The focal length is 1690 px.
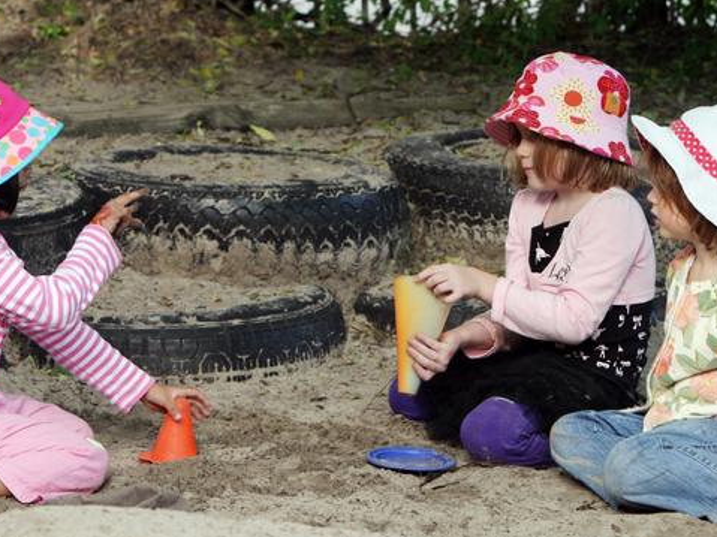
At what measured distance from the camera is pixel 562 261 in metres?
4.08

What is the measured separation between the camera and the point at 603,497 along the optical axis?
371 centimetres

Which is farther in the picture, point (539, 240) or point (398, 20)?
point (398, 20)

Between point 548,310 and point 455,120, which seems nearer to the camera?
point 548,310

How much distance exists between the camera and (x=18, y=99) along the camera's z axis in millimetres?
3809

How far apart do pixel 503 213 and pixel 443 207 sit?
0.77ft

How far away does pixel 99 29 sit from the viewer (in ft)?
26.2

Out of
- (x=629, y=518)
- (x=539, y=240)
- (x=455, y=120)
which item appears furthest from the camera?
(x=455, y=120)

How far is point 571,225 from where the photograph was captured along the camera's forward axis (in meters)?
4.08

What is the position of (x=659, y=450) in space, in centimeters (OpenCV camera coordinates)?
(64, 39, 360)

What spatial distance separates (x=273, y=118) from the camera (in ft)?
24.3

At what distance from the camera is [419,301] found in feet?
13.2

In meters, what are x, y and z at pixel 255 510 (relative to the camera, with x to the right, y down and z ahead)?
(-0.21, 0.50, 3.48)

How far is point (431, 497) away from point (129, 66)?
452 centimetres

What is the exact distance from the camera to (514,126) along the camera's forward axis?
4.29m

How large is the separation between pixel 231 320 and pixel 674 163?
1.52 metres

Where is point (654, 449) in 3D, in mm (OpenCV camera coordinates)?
(633, 387, 3611)

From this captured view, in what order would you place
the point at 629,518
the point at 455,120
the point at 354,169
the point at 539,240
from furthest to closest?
the point at 455,120 > the point at 354,169 > the point at 539,240 > the point at 629,518

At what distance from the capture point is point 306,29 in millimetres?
8855

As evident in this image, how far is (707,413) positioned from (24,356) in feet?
6.35

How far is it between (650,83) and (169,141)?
2.49m

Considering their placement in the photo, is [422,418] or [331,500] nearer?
[331,500]

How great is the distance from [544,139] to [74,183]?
1981 mm
